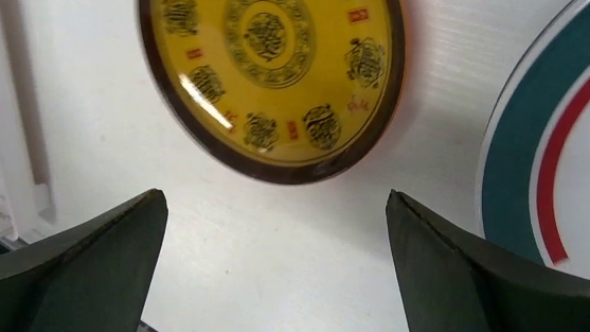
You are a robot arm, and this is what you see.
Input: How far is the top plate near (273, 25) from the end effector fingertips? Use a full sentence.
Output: Measured at the fingertips, my distance to the top plate near (273, 25) is 0.098 m.
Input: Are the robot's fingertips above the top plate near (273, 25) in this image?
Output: No.
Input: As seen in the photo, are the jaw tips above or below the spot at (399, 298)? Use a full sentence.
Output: In the photo, the jaw tips are above the spot at (399, 298).
